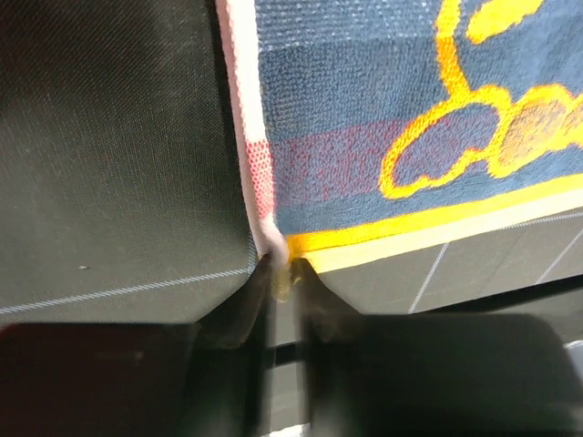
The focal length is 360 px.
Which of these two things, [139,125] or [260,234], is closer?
[139,125]

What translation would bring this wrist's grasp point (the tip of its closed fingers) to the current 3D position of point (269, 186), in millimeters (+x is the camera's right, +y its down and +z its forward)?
(-5, -30, -25)

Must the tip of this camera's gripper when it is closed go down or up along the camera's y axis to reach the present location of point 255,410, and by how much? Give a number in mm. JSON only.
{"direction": "down", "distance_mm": 23}

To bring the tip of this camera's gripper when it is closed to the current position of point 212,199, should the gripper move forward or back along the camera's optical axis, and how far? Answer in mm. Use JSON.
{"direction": "back", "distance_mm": 23}

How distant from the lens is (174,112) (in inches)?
4.02

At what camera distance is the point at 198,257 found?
143mm

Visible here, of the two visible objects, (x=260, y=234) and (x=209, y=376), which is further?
(x=260, y=234)

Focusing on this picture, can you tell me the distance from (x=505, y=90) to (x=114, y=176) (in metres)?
0.133

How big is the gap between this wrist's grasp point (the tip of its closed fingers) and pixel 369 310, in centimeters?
8.8

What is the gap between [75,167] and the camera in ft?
0.341

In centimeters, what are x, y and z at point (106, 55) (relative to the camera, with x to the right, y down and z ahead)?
(-4.6, -4.1, 8.8)

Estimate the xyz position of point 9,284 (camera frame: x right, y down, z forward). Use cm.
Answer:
(-10.0, 2.3, 12.5)

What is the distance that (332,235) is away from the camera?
151mm

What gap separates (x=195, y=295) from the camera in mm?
158

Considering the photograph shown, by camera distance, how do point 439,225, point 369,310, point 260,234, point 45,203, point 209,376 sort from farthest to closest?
point 369,310
point 439,225
point 260,234
point 45,203
point 209,376

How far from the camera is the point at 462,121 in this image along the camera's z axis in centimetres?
12.6

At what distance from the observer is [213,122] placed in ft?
0.353

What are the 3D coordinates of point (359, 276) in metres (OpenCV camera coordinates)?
(0.035, 0.029, 0.185)

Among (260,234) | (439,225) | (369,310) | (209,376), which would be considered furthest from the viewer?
(369,310)

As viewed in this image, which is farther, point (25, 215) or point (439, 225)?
point (439, 225)

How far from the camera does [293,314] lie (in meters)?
0.191

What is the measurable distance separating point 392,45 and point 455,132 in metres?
0.044

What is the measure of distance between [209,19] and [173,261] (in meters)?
0.088

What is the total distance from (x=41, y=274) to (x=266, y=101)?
0.101 m

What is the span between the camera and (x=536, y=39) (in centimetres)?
11.2

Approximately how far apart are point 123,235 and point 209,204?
32 millimetres

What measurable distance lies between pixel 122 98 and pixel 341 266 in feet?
0.371
